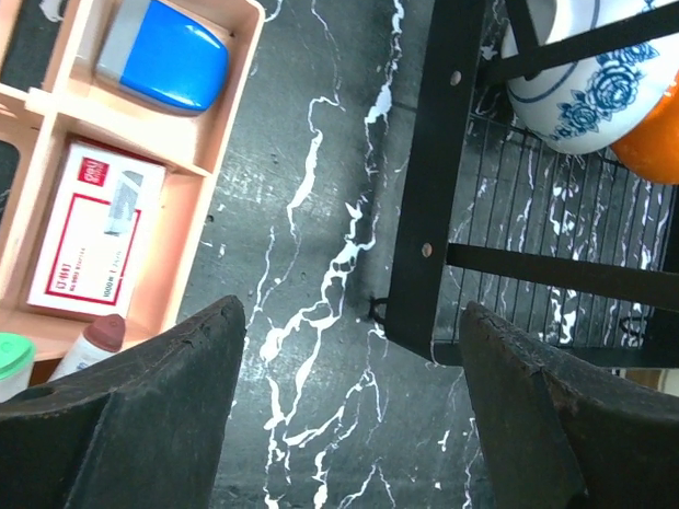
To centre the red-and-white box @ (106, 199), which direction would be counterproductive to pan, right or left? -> right
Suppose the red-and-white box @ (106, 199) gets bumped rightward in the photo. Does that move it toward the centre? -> yes
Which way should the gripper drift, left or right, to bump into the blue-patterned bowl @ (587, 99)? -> right
